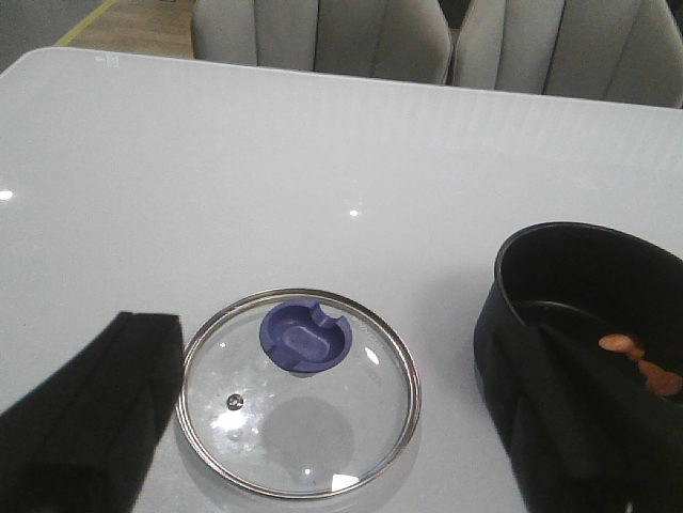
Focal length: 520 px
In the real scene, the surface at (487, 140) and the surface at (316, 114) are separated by 23.8 centimetres, point to point.
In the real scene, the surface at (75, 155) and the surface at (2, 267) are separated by 18.0 centimetres, point to point.
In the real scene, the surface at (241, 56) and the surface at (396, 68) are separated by 30.6 centimetres, point to point.
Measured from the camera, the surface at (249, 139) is 64.8 centimetres away.
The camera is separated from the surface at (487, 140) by 72.3 centimetres.
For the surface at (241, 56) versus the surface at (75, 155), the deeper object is the surface at (241, 56).
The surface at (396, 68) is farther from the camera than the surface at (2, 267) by 61.7 centimetres.
